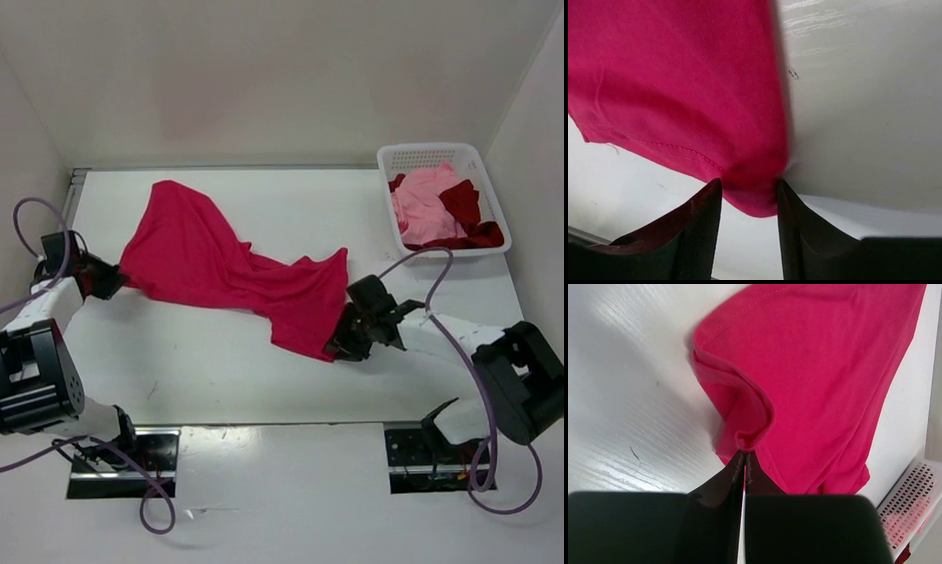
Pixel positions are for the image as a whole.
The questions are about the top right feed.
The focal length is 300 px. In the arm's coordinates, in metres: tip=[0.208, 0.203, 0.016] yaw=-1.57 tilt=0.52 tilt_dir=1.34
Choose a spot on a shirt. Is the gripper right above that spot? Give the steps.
Shirt: pixel (661, 66)
Going straight down, the gripper lands at: (750, 183)
Offset right in the image ≈ -0.044 m
Offset up in the image ≈ 0.052 m
Image right, in the arm's axes = (cos(yaw), sin(yaw)) = (cos(-1.57), sin(-1.57)) = (0.001, -1.000)
Image up, in the arm's axes = (-sin(yaw), cos(yaw)) = (1.000, 0.001)
Move = offset right × image right + offset up × image up = -0.044 × (0.001, -1.000) + 0.052 × (1.000, 0.001) = (0.052, 0.044) m
New position = tip + move = (0.208, 0.203) + (0.052, 0.044) = (0.260, 0.247) m
Length of the move = √(0.052² + 0.044²) = 0.068 m
Lined up (within 0.02 m)? 0.068 ≥ 0.02, so no
